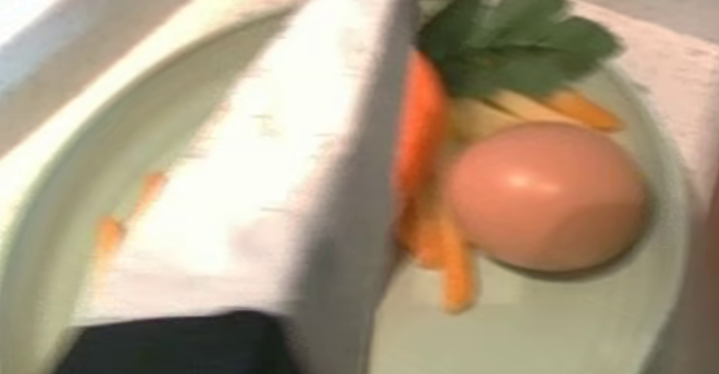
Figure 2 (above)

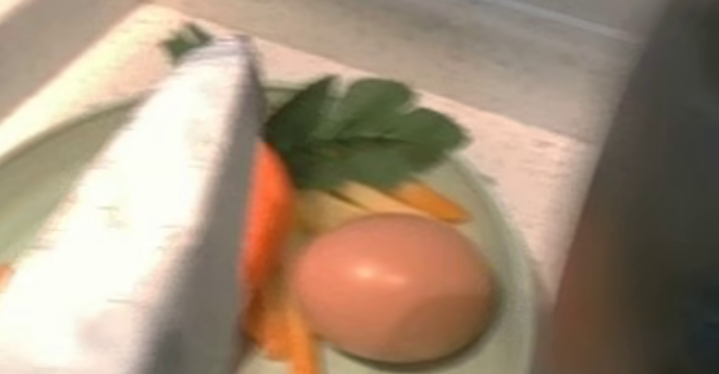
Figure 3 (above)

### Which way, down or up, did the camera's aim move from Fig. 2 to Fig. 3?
up

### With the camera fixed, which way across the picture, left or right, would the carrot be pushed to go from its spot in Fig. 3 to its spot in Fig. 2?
right

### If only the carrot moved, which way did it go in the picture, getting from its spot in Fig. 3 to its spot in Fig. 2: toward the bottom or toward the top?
toward the top

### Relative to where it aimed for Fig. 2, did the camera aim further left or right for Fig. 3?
right

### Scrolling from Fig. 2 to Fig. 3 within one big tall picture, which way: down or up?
up

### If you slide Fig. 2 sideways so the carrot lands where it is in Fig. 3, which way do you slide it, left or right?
left

